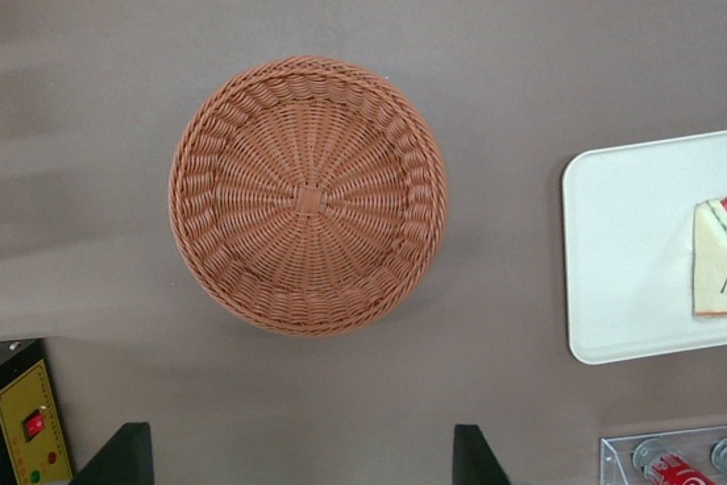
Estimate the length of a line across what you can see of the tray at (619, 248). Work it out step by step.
Actual size ≈ 26.5 cm
Edge pixels: (661, 141), (670, 352)
Apparent size = √((670 − 661)² + (352 − 141)²) = 211 px
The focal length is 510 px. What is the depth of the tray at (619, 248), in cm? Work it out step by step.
Depth = focal length × actual size ÷ apparent size = 510 × 26.5 ÷ 211 = 64.1 cm
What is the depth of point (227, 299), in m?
0.562
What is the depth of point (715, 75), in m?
0.571
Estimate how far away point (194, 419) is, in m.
0.655
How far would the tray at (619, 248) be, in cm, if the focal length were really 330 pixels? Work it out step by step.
Depth = focal length × actual size ÷ apparent size = 330 × 26.5 ÷ 211 = 41.4 cm
